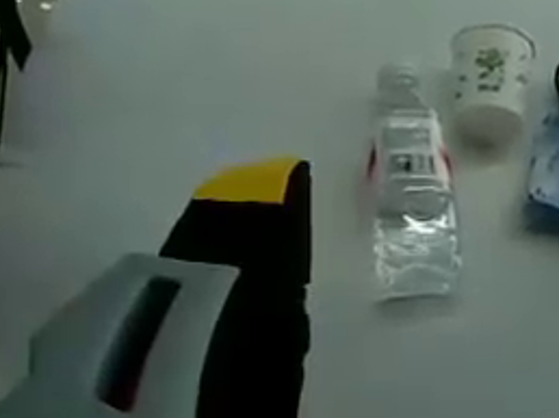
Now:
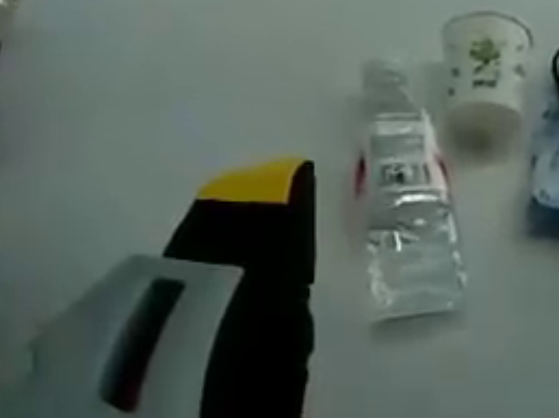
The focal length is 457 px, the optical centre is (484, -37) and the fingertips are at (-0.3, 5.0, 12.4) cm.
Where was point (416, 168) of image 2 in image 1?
[422, 159]
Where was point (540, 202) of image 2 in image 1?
[537, 199]
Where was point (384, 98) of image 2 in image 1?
[396, 100]
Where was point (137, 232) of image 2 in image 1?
[150, 223]
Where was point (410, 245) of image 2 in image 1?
[413, 229]
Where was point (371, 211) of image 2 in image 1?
[380, 195]
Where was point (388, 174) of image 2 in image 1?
[397, 162]
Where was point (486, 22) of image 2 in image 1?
[492, 34]
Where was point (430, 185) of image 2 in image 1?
[434, 175]
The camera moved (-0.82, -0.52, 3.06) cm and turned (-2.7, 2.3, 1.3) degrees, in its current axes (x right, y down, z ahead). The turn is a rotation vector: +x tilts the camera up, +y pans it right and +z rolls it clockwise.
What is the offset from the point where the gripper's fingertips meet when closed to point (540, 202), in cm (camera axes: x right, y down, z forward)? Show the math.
Same point in image 1: (537, 199)
Lens distortion: large, but it mostly cancels out here
With the camera's turn undone = (537, 199) rotated by (2.7, -2.3, -1.3) degrees = (522, 170)
Disparity in y = 170 - 202 = -32 px
Pixels from centre = 170 - (-37) = 207 px
Depth = (focal length * move down - pixels from centre * move ahead) / disparity = (457 * (-0.52) - 207 * 3.06) / (-32) = (-237.64 - 633.42) / (-32) = -871.06 / (-32) = 27.2 cm
Right of the camera: about 3.7 cm
Down from the camera: about 15.9 cm
From the fingertips = (right, down, depth) - fingertips = (3.7, 15.9, 27.2) - (-0.3, 5.0, 12.4) = (4.0, 10.9, 14.8) cm
Is that point where the fingertips would close? no
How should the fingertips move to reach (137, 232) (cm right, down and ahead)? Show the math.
Same point in image 1: (150, 223)
Lens distortion: too large to triangulate
Estimated depth: about 17.6 cm
Right of the camera: about -20.7 cm
Down from the camera: about 16.1 cm
From the fingertips = (right, down, depth) - fingertips = (-20.7, 16.1, 17.6) - (-0.3, 5.0, 12.4) = (-20.4, 11.1, 5.2) cm
Is that point where the fingertips would close? no
